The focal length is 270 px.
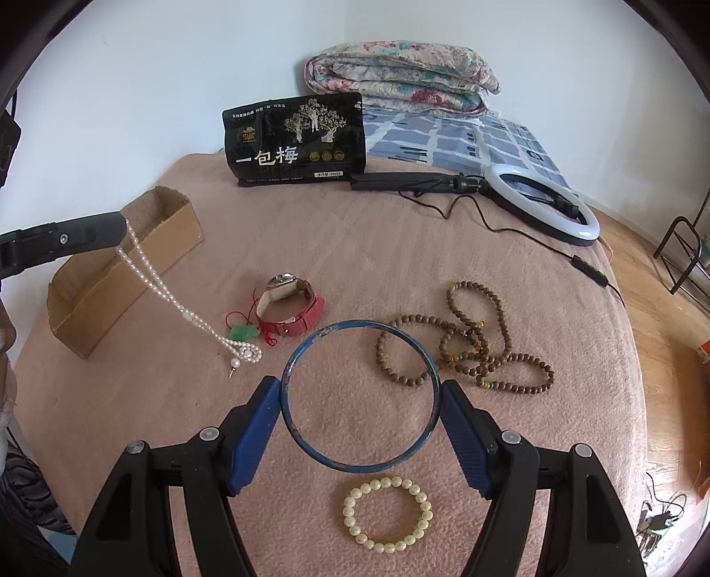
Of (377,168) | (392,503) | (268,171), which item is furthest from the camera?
(377,168)

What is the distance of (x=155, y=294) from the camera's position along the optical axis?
0.893 feet

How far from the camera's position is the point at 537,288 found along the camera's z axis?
271 millimetres

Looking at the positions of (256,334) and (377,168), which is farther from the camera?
(377,168)

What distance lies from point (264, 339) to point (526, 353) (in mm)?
242

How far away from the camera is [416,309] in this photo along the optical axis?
10.00 inches

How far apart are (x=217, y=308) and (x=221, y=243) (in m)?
0.12

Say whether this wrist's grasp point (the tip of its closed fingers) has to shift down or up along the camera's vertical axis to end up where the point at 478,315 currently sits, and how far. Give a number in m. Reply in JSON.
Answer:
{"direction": "up", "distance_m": 0.030}

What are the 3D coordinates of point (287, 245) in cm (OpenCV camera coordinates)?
(-8.3, -7.5, 31.5)

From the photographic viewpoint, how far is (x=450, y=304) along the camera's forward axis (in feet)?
0.83

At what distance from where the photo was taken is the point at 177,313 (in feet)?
0.83

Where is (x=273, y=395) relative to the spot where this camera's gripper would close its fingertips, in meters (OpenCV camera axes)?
(-0.035, -0.001, -0.025)

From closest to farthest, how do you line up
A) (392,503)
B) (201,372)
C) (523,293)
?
(392,503) → (201,372) → (523,293)

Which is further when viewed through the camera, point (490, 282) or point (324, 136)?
point (324, 136)

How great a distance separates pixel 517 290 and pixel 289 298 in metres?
0.25

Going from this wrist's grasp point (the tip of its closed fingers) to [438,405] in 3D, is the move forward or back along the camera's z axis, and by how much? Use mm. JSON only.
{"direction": "back", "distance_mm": 22}

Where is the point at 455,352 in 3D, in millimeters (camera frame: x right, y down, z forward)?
(85, 38, 223)

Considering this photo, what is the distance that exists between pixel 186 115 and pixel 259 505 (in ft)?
2.73

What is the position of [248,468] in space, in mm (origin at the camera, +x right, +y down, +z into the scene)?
(-35, 52, 73)

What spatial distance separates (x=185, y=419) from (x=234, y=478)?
0.564 feet

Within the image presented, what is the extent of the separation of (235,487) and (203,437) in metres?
0.02

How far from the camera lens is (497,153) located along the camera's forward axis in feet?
1.92

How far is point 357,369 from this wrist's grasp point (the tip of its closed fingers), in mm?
89

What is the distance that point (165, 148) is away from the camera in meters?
0.48

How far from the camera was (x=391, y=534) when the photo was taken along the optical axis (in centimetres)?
13.9

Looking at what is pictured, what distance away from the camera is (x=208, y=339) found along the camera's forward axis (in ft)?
0.77
